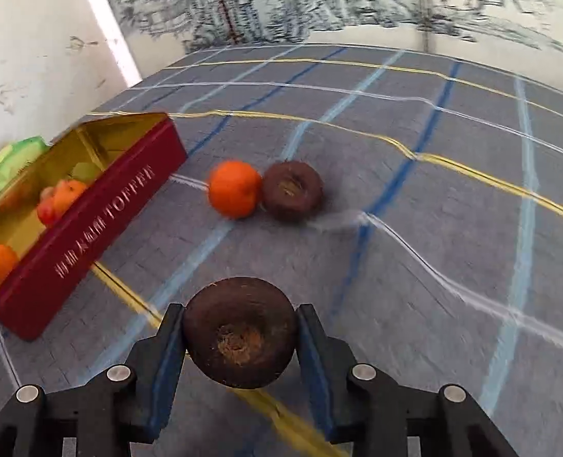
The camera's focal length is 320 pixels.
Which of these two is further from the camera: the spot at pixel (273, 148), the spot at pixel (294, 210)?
the spot at pixel (273, 148)

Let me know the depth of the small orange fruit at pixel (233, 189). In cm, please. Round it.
approximately 20 cm

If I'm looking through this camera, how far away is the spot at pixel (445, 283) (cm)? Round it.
approximately 16 cm

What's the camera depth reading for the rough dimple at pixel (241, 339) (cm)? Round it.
approximately 10 cm

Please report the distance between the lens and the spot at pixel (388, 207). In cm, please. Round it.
approximately 20 cm

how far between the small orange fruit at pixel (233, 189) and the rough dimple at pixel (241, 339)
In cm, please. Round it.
approximately 12 cm

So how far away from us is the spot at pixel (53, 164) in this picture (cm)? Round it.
approximately 31 cm

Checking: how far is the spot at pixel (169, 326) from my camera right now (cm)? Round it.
approximately 10 cm

